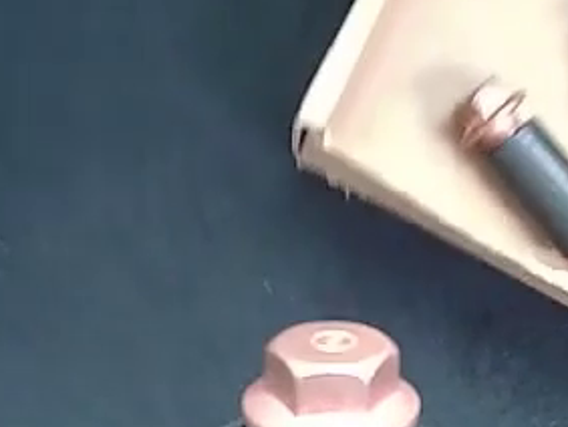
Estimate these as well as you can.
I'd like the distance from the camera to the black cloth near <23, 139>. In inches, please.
The z-distance from the camera to the black cloth near <23, 139> is 9.2 inches.
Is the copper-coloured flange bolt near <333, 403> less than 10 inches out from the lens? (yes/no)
yes
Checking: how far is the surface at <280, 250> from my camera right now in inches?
Relative to the camera, the surface at <280, 250> sits at a depth of 9.2 inches.
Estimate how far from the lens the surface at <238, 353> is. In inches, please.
The surface at <238, 353> sits 9.0 inches from the camera.
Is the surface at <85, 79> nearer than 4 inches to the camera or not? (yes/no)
no
